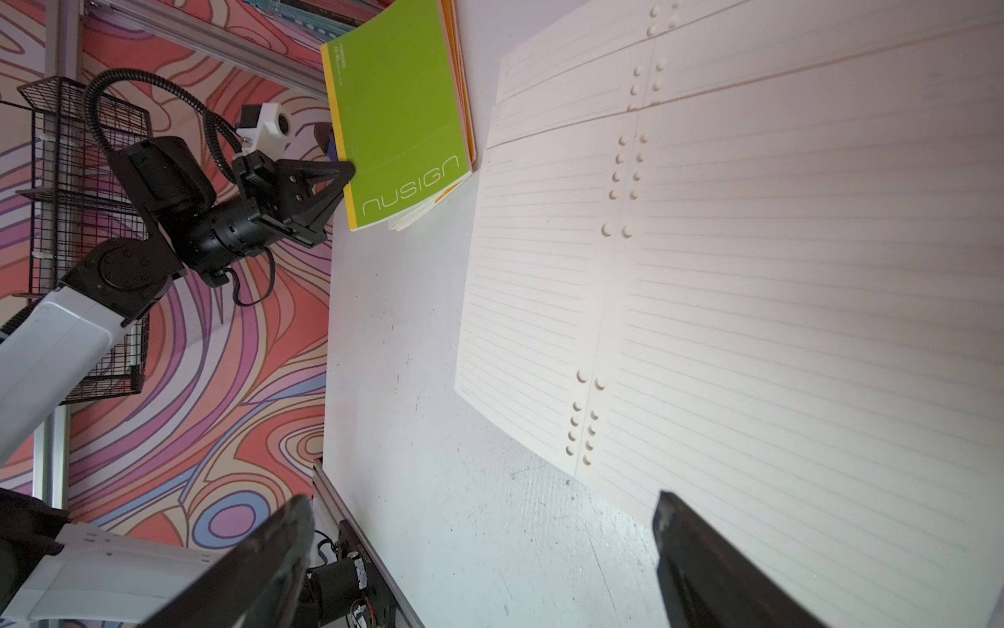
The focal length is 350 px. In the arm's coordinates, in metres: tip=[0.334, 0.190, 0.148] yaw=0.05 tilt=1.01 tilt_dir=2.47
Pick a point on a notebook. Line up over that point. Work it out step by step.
Notebook: pixel (392, 64)
Going straight down, the gripper lands at: (693, 444)
Offset right in the image ≈ -0.258 m
Offset up in the image ≈ 0.339 m
Image right, in the arm's axes = (cos(yaw), sin(yaw)) = (cos(0.05), sin(0.05)) = (0.999, 0.050)
Image up, in the arm's axes = (-sin(yaw), cos(yaw)) = (-0.050, 0.999)
Move = offset right · image right + offset up · image up = -0.258 · (0.999, 0.050) + 0.339 · (-0.050, 0.999) = (-0.275, 0.326) m
Target = tip + move = (0.334, 0.190) + (-0.275, 0.326) = (0.059, 0.516) m
Length of the move = √((-0.275)² + 0.326²) = 0.426 m
Lined up to begin with (within 0.02 m)? 0.426 ≥ 0.02, so no
